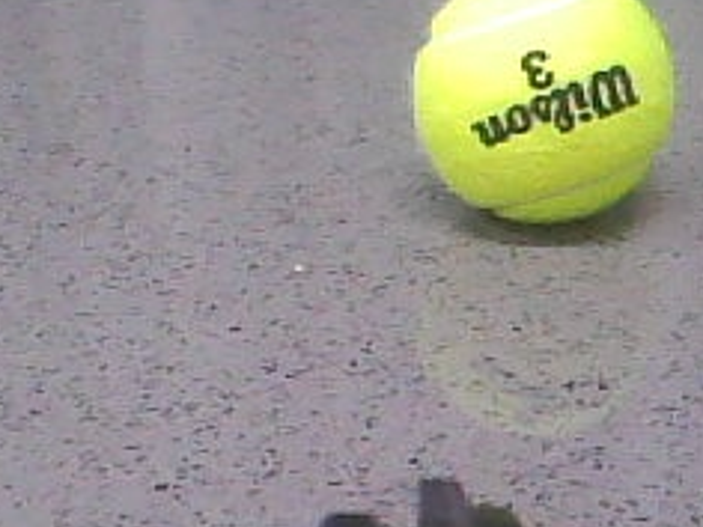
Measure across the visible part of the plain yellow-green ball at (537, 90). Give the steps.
True size ≈ 6.5 cm
Opposite edges: (415, 90), (674, 90)
Size in pixels = 674 - 415 = 259 px
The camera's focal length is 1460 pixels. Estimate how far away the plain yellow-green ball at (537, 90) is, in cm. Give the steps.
Distance = focal length · true size / size in pixels = 1460 · 6.5 / 259 = 36.6 cm
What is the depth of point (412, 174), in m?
0.422
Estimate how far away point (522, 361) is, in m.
0.318
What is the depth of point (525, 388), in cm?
30.7
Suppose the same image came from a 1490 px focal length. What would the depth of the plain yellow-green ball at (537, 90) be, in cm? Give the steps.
Distance = focal length · true size / size in pixels = 1490 · 6.5 / 259 = 37.4 cm
